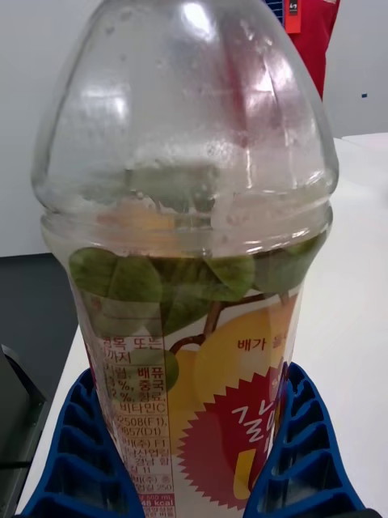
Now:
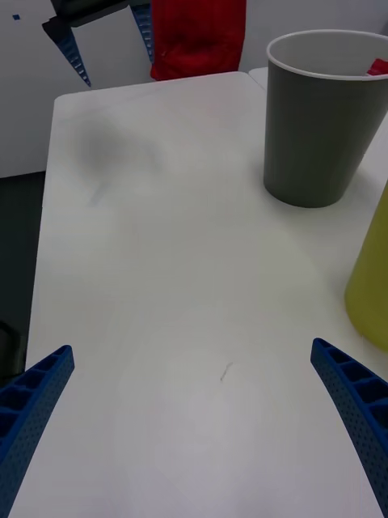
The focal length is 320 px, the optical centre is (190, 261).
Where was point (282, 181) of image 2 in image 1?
out of view
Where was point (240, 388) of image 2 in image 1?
out of view
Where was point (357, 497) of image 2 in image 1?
out of view
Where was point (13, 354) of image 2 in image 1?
[24, 427]
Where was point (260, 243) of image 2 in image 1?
out of view
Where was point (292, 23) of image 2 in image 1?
[362, 124]
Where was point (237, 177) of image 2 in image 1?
[370, 207]
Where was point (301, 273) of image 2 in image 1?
out of view
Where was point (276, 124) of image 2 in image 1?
out of view
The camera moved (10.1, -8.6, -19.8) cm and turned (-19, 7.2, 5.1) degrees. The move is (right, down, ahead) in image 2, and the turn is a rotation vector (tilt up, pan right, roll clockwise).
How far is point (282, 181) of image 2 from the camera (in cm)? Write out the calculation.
Match in image 1: out of view, so can't triangulate
Estimated depth ≈ 55.5 cm
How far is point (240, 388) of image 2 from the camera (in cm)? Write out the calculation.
Match in image 1: out of view, so can't triangulate
Estimated depth ≈ 37.4 cm
